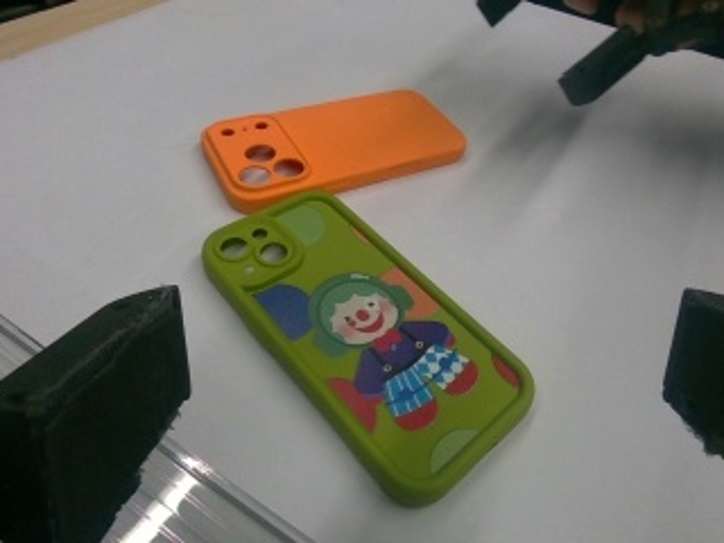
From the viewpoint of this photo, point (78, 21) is 43.3cm away.
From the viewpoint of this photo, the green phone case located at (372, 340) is 20.3cm away.
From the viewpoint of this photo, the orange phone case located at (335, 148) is 28.8cm away.
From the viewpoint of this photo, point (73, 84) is 32.7cm away.
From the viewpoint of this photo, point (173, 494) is 16.8cm away.
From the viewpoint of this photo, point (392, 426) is 17.9cm away.
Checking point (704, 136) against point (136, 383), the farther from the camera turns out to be point (704, 136).
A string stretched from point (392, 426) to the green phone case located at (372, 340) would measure 3.8cm.
